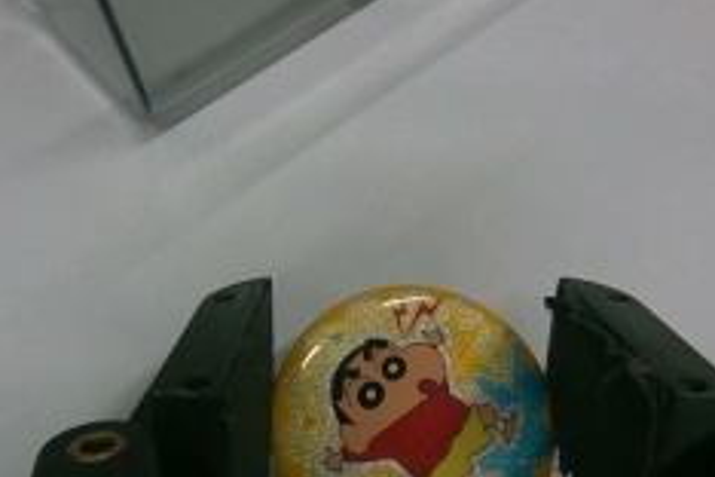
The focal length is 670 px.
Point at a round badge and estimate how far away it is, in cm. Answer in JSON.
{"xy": [410, 438], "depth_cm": 8.9}
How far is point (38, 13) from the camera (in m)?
0.162
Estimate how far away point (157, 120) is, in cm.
14.9
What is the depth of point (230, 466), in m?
0.073
